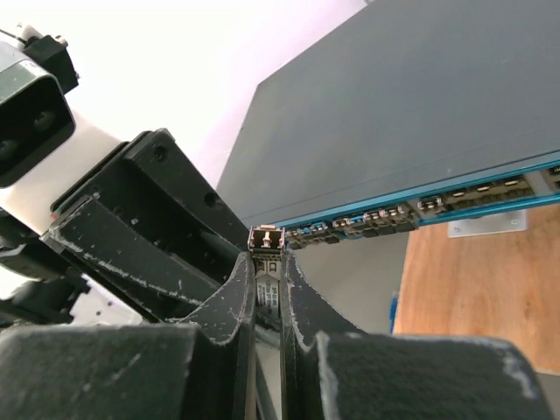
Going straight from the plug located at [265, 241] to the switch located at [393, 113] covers 18.7 cm.
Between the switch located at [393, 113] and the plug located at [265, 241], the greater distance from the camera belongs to the switch.
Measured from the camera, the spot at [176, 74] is 69.8 cm away.
